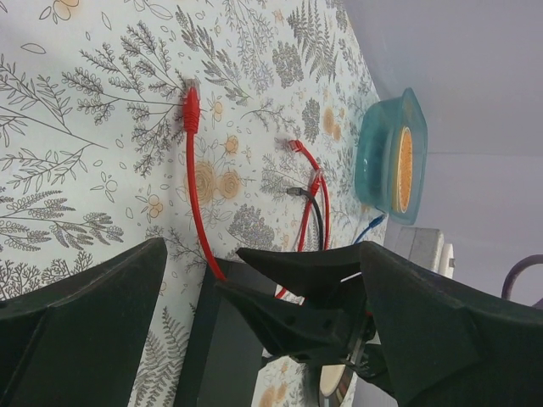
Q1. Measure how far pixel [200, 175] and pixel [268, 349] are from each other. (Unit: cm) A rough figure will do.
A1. 16 centimeters

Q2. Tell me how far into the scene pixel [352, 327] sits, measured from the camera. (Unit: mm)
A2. 214 millimeters

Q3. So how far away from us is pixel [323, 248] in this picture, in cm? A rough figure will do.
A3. 54 centimeters

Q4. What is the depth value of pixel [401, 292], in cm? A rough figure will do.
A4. 10 centimeters

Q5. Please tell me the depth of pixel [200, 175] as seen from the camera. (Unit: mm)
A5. 295 millimeters

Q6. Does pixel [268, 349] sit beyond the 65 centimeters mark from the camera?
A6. no

